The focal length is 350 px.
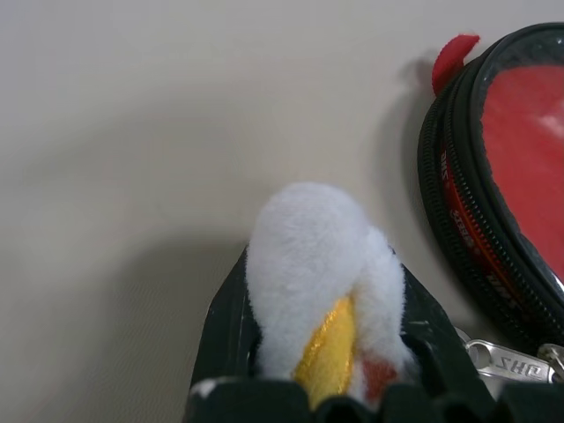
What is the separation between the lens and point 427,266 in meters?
0.124

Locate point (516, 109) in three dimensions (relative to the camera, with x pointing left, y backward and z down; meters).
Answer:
(-0.099, -0.145, -0.044)

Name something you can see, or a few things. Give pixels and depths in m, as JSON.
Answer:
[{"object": "plush charm", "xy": [322, 281], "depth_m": 0.064}]

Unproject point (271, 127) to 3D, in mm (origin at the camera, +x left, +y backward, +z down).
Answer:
(5, -137, -34)

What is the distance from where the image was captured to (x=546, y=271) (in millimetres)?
101

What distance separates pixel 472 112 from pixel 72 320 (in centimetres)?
14.5

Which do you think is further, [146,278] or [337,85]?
[337,85]

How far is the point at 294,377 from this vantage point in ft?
0.201

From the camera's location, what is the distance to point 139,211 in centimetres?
11.5

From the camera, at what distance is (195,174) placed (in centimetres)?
12.3

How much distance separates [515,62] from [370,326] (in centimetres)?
14.6

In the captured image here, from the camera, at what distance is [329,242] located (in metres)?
0.066

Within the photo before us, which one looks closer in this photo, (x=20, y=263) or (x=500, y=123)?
(x=20, y=263)

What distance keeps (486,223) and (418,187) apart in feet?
0.111

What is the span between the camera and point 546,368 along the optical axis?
0.098 metres

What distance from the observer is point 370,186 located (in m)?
0.134

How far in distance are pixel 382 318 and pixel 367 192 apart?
0.075 meters

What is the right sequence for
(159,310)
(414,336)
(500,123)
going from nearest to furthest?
(414,336), (159,310), (500,123)
